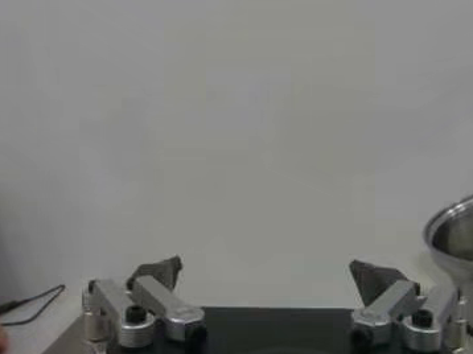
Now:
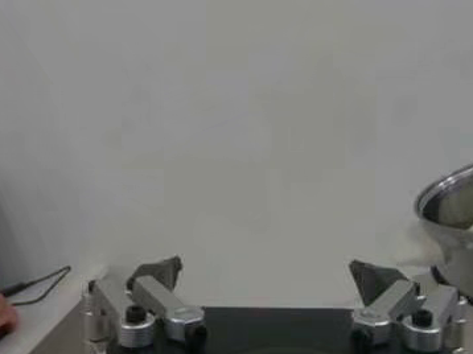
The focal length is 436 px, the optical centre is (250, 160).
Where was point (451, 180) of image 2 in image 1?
[460, 207]
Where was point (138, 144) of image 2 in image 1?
[138, 161]
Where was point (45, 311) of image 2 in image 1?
[38, 331]
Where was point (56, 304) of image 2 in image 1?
[48, 325]
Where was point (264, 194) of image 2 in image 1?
[266, 215]
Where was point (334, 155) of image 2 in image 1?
[338, 177]
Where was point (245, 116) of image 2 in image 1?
[247, 136]
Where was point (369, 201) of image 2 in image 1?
[372, 225]
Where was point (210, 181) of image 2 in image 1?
[211, 201]
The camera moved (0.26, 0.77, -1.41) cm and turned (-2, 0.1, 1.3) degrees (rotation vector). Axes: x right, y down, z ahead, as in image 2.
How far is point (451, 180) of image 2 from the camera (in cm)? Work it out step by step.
In image 1: (460, 207)
Lens distortion: small
With the camera's turn undone = (460, 207) rotated by (2, -0.1, -1.3) degrees = (459, 187)
Parallax in x = 459 - 451 = 8 px, too small to triangulate
Depth ≈ 52.8 cm
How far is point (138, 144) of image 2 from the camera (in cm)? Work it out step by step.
In image 1: (138, 161)
Lens distortion: small
With the camera's turn undone = (138, 161) rotated by (2, -0.1, -1.3) degrees = (137, 148)
Parallax in y = 148 - 144 = 4 px, too small to triangulate
Depth ≈ 77.1 cm
